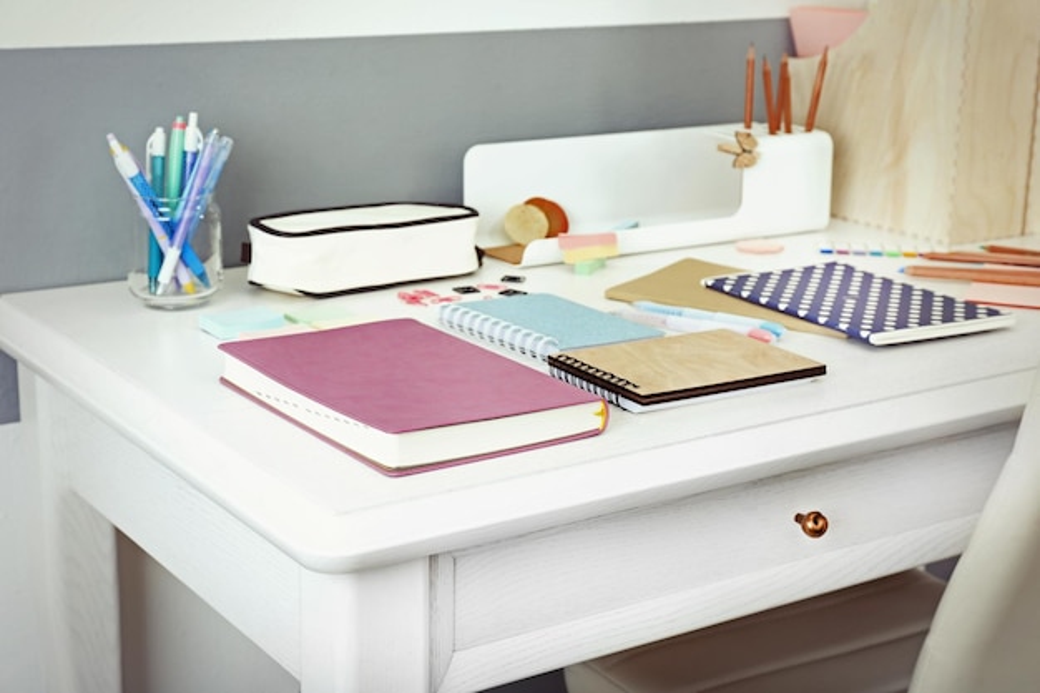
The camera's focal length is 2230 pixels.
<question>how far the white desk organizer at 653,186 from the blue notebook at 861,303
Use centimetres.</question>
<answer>31.3 centimetres</answer>
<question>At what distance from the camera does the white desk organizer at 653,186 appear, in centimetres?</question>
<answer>165.5 centimetres</answer>
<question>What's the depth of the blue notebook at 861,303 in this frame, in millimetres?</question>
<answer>1378 millimetres</answer>
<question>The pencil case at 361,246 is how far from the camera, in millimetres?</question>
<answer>1405 millimetres</answer>
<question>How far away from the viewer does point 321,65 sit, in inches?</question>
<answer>59.1 inches</answer>
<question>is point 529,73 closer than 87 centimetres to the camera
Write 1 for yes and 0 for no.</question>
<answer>0</answer>
